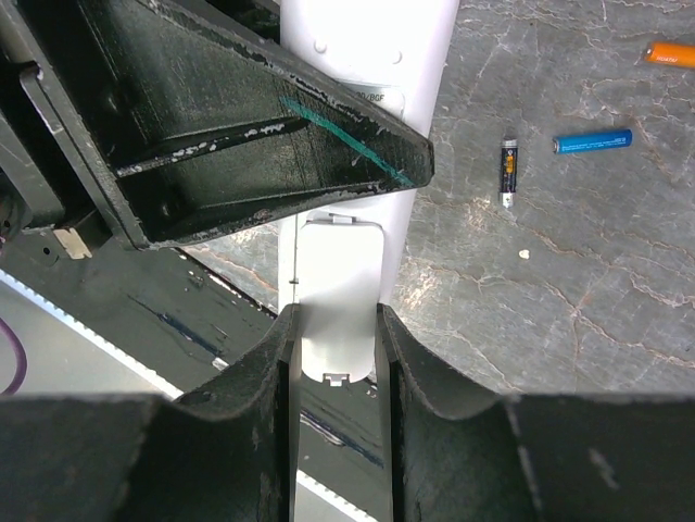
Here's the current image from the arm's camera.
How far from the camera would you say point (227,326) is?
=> About 352 millimeters
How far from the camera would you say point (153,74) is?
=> About 103 millimeters
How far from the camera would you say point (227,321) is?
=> About 350 millimeters
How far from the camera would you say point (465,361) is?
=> About 323 millimeters
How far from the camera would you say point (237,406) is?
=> About 68 millimeters
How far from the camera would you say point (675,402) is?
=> About 34 millimeters
